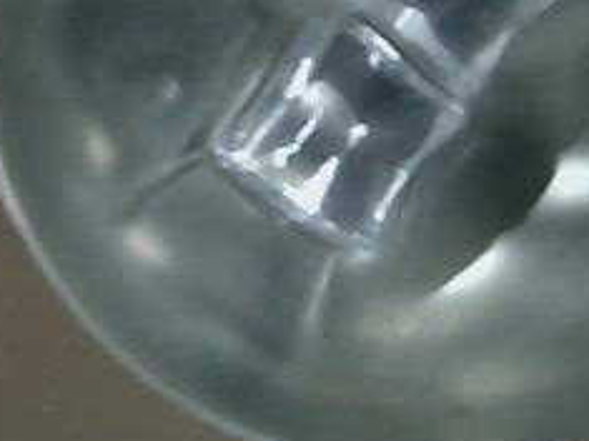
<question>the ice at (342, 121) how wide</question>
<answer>0.8 inches</answer>
